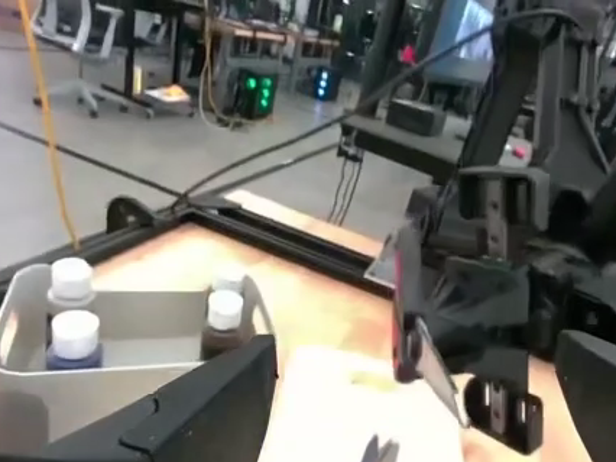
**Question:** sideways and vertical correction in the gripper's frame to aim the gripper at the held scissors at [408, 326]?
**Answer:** right: 1.0 centimeters and down: 6.3 centimeters

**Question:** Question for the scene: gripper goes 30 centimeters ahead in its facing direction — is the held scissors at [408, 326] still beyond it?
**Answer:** nope

